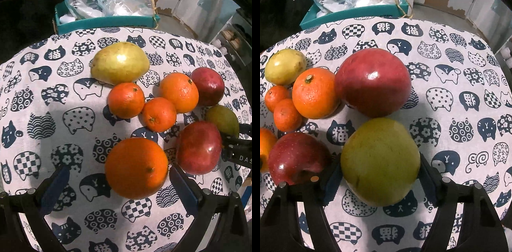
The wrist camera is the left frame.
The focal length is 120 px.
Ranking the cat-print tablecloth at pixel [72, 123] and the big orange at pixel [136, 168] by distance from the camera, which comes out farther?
cat-print tablecloth
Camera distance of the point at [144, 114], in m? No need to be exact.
0.15
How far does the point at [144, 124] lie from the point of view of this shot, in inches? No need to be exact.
7
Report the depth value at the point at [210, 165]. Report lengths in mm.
107
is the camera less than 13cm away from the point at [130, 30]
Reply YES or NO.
NO.
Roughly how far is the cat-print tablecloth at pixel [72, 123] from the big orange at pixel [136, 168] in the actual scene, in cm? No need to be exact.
9
